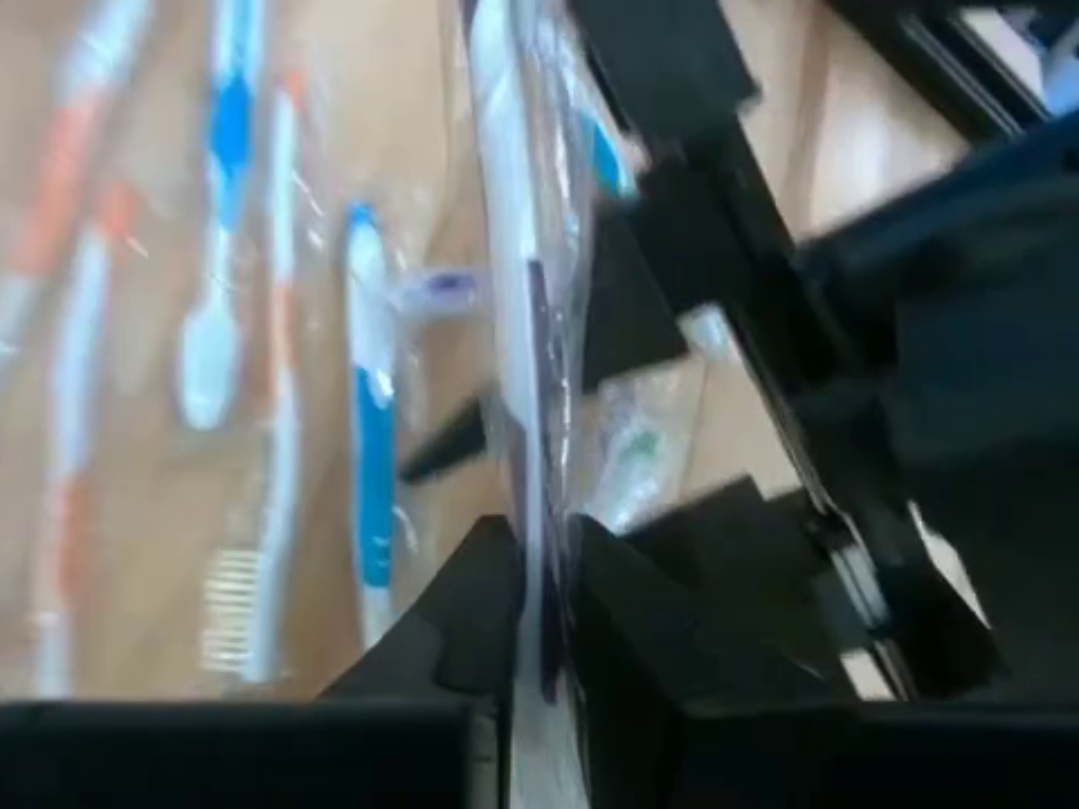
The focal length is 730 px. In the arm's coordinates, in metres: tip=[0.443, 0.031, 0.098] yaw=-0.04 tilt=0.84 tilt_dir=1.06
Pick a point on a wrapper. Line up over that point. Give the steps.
Wrapper: pixel (533, 529)
Spot straight below the gripper: (342, 608)
Gap right in the image ≈ -0.009 m, after correcting for the viewing angle (in raw pixels, the point is right of the landing spot)
Gap up in the image ≈ -0.001 m
Image right, in the arm's axes = (cos(yaw), sin(yaw)) = (cos(-0.04), sin(-0.04)) = (0.999, -0.040)
Image up, in the arm's axes = (-sin(yaw), cos(yaw)) = (0.040, 0.999)
Move = gap right * image right + gap up * image up = -0.009 * (0.999, -0.040) + (-0.001) * (0.040, 0.999) = (-0.009, -0.001) m
Target = tip + move = (0.443, 0.031) + (-0.009, -0.001) = (0.434, 0.030) m
Distance to move = sqrt((-0.009)^2 + (-0.001)^2) = 0.009 m
Lined up before the move (within 0.02 m)? 0.009 < 0.02, so yes
